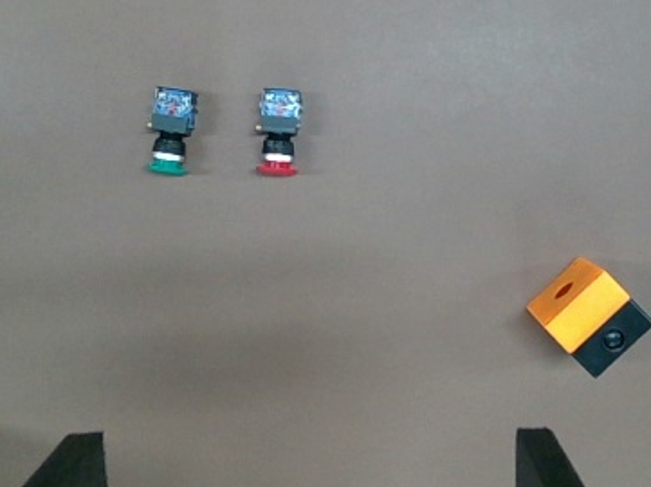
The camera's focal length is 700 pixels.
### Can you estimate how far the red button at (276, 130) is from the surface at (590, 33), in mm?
Somewhere around 305mm.

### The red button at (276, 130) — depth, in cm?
63.3cm.

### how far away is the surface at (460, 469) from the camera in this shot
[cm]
Somewhere near 70.3cm.

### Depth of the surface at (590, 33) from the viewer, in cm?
That's 62.5cm.

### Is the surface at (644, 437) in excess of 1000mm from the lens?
no

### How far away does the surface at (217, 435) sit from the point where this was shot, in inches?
28.0in or so.

